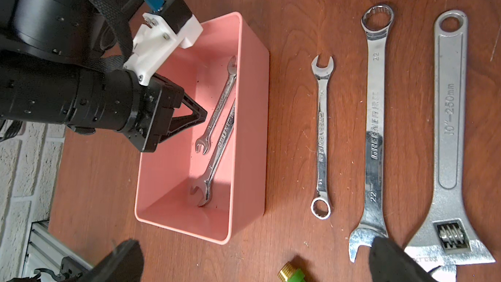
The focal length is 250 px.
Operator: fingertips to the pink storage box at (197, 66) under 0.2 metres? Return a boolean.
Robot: false
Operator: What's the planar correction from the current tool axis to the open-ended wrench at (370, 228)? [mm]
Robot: right by 109 millimetres; down by 118 millimetres
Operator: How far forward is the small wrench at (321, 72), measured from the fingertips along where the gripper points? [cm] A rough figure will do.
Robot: 23 centimetres
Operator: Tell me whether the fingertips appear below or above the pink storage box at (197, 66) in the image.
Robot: below
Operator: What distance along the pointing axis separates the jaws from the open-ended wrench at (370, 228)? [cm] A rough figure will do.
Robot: 11 centimetres
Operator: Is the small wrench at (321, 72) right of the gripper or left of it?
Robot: right
